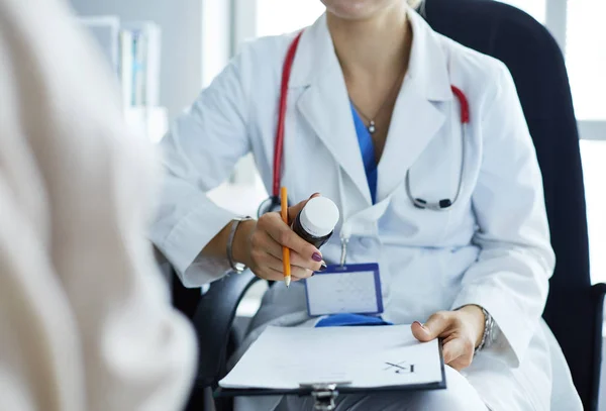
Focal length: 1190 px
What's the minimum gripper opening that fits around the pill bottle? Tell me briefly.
The pill bottle has a width of 0.2ft.

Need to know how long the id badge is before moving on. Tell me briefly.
Lengthwise, the id badge comes in at around 0.3ft.

